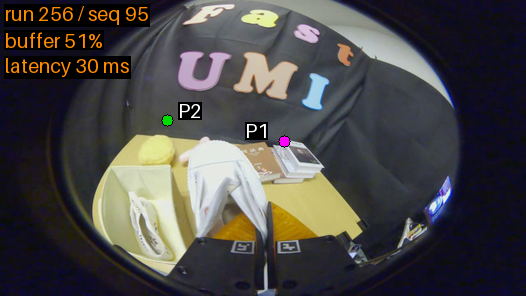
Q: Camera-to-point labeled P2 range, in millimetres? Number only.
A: 717
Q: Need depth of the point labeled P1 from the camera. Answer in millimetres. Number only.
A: 802
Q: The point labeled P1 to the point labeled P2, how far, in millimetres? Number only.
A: 816
